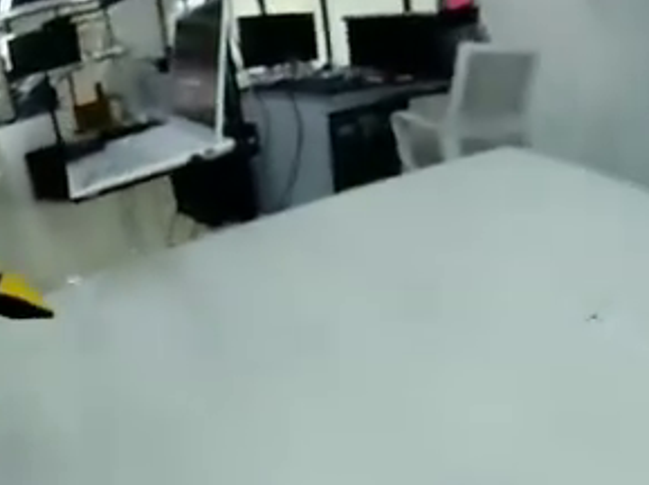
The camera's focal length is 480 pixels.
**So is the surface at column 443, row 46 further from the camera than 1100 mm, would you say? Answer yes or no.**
Yes.

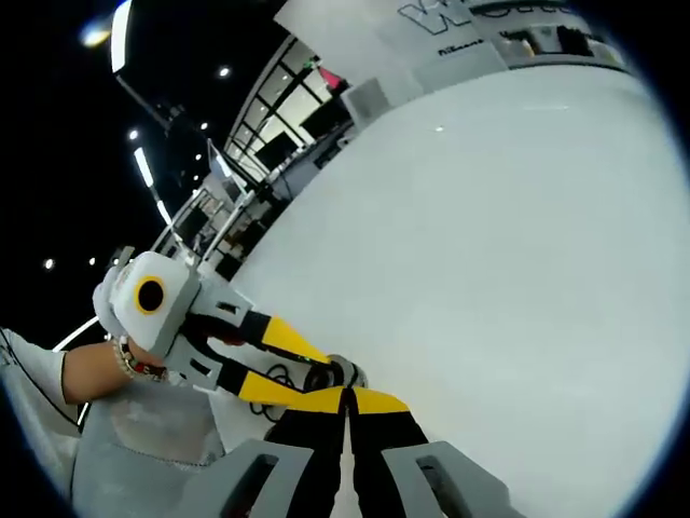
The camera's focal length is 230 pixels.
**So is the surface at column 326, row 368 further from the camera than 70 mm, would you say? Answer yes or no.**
Yes.

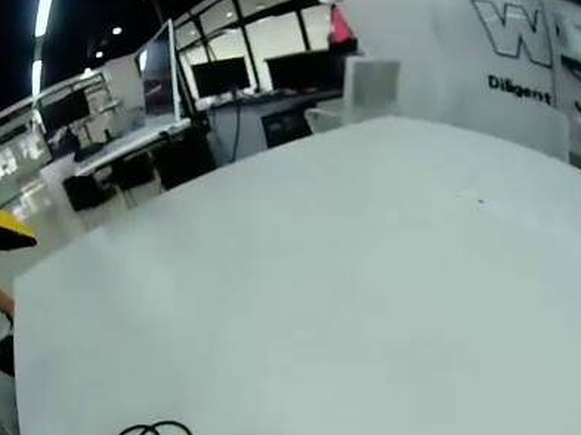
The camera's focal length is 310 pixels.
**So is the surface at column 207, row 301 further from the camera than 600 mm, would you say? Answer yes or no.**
No.

